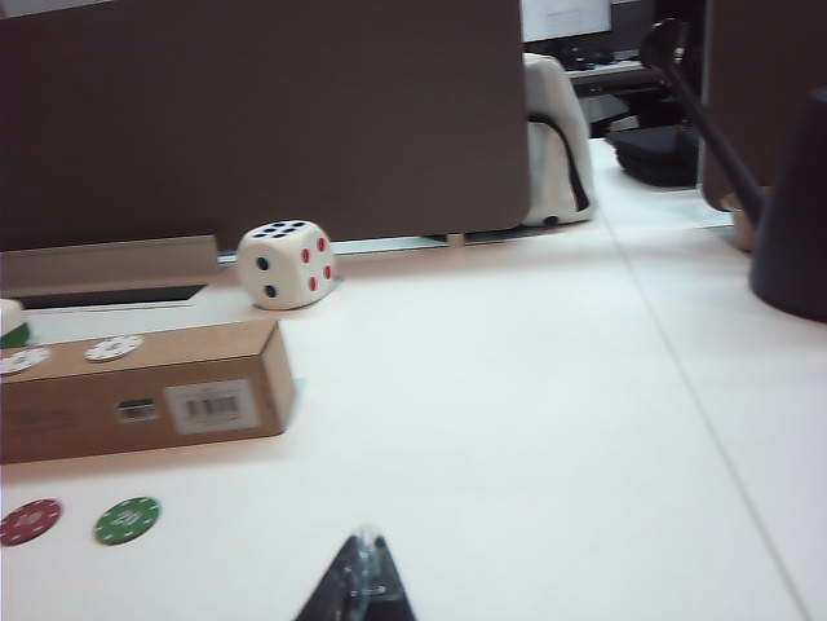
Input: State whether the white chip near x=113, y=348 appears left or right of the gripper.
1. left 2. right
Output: 1
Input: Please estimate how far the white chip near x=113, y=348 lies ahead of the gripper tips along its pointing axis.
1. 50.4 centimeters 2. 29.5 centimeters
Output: 2
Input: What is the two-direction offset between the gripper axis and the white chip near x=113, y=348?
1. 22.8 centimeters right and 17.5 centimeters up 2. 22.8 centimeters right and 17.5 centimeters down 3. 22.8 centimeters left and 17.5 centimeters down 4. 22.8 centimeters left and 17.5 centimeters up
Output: 3
